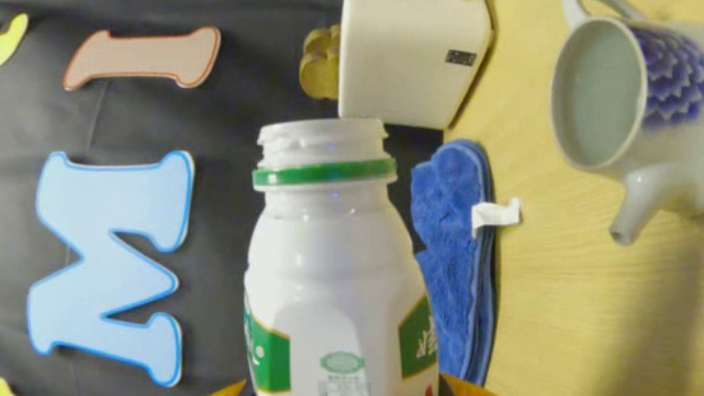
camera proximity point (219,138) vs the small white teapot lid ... no small white teapot lid visible
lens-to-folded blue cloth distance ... 0.398 m
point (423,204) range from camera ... 0.482 m
